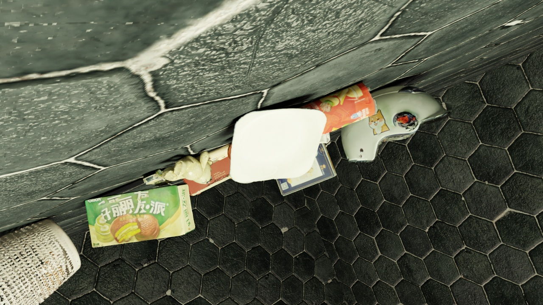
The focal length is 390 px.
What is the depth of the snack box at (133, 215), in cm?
90.4
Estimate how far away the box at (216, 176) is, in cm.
109.5
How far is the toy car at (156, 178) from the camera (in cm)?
88.5
